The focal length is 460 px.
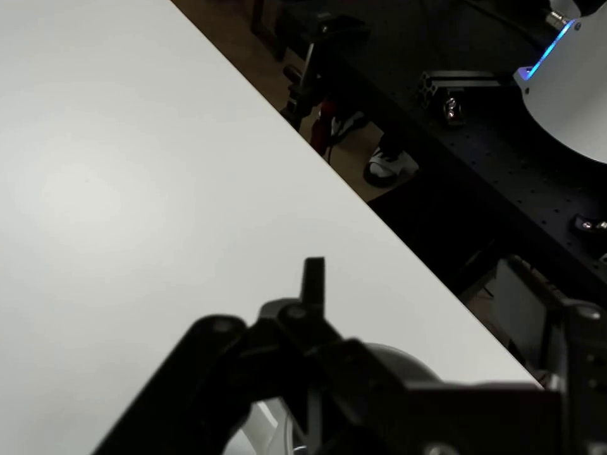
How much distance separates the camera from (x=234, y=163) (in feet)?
1.496

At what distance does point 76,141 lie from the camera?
42.6 cm

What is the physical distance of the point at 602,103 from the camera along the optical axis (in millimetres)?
447

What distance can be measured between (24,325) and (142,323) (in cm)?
7.2

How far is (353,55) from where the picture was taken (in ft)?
1.787

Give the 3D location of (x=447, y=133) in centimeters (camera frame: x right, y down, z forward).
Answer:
(15.5, -10.1, 49.1)

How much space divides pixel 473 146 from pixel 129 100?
1.174 ft

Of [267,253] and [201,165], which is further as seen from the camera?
[201,165]

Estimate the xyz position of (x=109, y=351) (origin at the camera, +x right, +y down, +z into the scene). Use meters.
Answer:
(-0.129, 0.083, 0.317)

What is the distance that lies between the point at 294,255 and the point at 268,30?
6.115ft

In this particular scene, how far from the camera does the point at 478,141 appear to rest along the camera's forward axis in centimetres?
49.7

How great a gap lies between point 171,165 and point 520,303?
35.8cm

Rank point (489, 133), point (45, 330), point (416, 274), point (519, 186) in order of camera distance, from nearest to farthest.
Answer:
point (45, 330) < point (416, 274) < point (519, 186) < point (489, 133)

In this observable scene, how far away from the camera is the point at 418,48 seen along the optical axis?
592 mm

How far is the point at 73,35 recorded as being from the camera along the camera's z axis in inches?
20.51

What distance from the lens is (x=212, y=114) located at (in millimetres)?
494

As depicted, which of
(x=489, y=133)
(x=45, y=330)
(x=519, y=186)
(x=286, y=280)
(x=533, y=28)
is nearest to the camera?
(x=45, y=330)

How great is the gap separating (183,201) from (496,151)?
0.329m

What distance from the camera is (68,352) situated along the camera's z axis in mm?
311

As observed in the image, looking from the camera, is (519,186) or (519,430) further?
(519,186)

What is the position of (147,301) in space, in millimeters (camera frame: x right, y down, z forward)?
(-113, 54, 346)

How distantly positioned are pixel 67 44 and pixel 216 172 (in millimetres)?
229

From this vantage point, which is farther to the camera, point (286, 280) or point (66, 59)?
point (66, 59)
